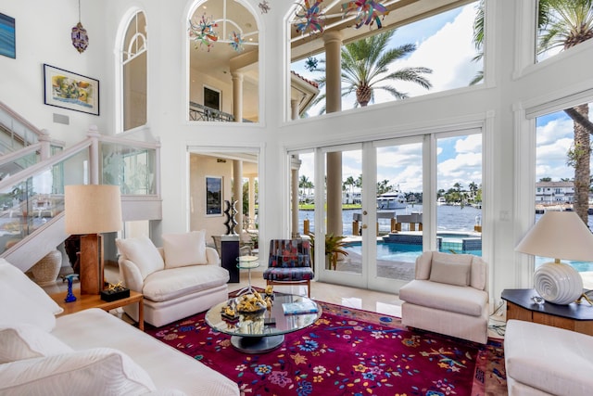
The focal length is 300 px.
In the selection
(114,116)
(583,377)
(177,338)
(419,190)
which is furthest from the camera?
(114,116)

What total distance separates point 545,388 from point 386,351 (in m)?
1.23

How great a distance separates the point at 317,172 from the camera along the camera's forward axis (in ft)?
17.2

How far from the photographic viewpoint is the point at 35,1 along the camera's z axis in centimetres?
579

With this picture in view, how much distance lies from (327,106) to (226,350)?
13.5 ft

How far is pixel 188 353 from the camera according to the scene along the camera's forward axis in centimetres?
270

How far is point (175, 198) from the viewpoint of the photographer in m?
5.34

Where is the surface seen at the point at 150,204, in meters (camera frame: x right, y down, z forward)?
(-2.53, 0.11, 5.21)

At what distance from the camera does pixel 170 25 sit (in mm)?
5426

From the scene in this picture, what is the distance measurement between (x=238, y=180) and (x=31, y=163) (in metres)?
4.85

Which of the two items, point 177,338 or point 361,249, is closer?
point 177,338

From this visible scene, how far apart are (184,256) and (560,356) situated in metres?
3.77

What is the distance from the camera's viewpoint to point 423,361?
2.56 m

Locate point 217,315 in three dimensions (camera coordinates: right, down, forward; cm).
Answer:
(-72, 107, 273)

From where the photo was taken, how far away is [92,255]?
9.57ft

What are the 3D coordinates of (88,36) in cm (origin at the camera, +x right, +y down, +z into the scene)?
(-446, -346, 644)

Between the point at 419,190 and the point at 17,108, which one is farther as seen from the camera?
the point at 17,108

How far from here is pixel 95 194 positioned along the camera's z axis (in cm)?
268

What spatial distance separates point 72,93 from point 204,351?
627 centimetres

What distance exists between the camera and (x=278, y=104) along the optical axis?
18.4 feet

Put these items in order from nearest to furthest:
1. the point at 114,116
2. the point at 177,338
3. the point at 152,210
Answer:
1. the point at 177,338
2. the point at 152,210
3. the point at 114,116

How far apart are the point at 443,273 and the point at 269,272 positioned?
215cm

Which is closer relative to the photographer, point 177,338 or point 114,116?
point 177,338
